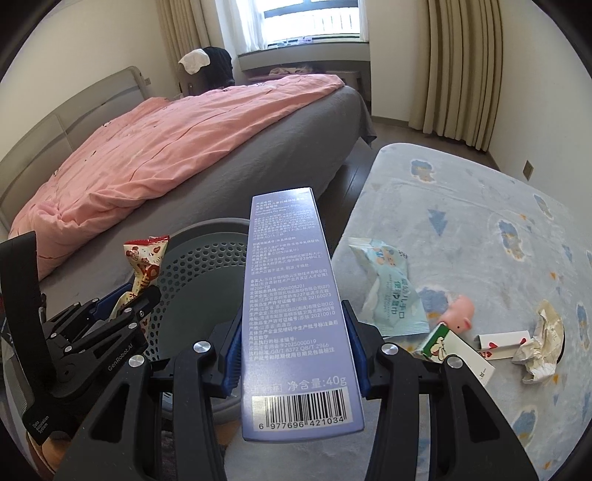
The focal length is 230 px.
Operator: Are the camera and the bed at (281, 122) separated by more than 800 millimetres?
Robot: No.
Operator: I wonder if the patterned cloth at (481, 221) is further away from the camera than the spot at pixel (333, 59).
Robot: No.
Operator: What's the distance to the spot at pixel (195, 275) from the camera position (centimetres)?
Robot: The spot at pixel (195, 275) sits about 35.7 centimetres away.
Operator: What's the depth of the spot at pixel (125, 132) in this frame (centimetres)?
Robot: That's 93.3 centimetres.
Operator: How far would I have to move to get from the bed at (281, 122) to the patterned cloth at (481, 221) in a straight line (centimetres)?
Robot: The distance is about 52.2 centimetres.
